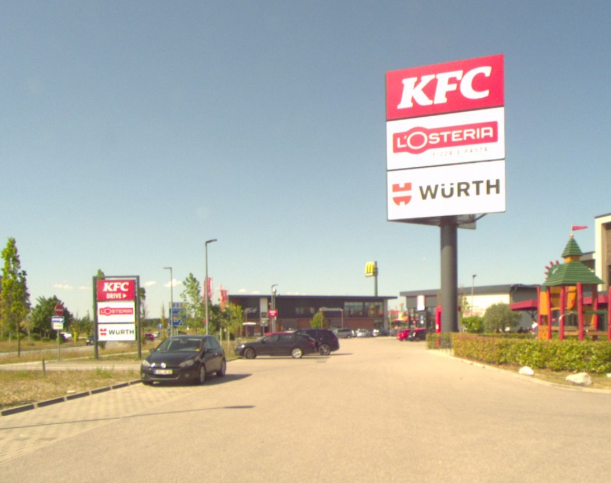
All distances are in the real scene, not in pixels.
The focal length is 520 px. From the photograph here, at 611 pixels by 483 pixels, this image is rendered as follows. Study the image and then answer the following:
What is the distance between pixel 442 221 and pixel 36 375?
89.5 feet

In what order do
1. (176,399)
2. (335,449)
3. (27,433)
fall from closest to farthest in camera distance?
(335,449) → (27,433) → (176,399)

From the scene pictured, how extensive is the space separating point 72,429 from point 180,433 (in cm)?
213

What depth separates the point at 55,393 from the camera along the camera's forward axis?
14968 millimetres

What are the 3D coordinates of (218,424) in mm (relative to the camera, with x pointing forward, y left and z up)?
(9261, 1549, -3321)

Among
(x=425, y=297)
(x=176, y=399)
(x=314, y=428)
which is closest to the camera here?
(x=314, y=428)

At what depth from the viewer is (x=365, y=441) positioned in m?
7.36

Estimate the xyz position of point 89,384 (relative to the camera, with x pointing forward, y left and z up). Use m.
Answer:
(16.81, 6.72, -4.58)

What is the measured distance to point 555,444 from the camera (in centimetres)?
659

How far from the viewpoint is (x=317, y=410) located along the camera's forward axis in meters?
10.5

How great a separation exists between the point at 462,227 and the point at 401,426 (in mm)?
33701

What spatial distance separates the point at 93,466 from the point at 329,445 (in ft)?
10.1

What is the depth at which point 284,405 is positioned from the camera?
11283mm

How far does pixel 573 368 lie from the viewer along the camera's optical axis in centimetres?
1550

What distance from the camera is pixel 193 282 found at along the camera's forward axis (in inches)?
1471

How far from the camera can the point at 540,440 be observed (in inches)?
272

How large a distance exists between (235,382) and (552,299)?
564 inches

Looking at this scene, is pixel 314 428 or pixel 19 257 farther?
pixel 19 257

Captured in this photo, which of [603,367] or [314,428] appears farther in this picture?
[603,367]

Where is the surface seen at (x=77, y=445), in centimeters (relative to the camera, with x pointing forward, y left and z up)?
(792, 342, -311)

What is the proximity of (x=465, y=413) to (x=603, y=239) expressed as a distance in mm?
33684

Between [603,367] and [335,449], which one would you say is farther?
[603,367]

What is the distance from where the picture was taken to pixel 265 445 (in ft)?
24.1
